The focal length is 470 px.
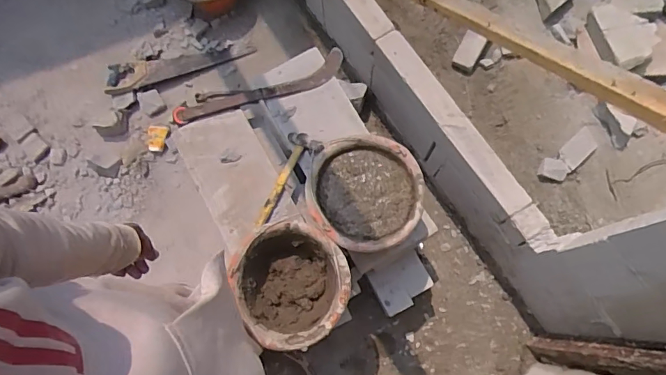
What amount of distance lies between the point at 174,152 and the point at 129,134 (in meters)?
0.177

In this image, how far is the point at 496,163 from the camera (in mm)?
1200

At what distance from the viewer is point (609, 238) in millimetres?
847

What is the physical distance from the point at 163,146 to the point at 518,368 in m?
1.332

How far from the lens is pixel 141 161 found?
1.585 m

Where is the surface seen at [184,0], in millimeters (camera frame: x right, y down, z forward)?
(-501, -634, 1582)

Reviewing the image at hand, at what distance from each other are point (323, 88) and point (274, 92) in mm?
131

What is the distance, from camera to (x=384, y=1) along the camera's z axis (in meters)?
1.807

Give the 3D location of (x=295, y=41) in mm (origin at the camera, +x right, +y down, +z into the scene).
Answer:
(-139, -536, 1714)

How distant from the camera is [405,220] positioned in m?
1.013

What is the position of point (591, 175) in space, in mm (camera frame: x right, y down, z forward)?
(861, -38, 1554)

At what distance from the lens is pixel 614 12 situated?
1.644m

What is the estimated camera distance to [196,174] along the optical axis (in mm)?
1203

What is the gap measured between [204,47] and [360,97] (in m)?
0.597

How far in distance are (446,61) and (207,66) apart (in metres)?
0.860

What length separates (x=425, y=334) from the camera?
1443 millimetres

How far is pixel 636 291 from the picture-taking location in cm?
88.8

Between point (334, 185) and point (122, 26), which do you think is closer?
point (334, 185)

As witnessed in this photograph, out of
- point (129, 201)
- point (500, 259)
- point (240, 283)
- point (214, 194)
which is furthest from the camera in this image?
point (129, 201)

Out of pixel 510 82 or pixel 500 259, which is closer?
pixel 500 259

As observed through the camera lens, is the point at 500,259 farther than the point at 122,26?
No

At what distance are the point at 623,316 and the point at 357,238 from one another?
575mm

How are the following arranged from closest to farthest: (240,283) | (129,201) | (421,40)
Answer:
1. (240,283)
2. (129,201)
3. (421,40)
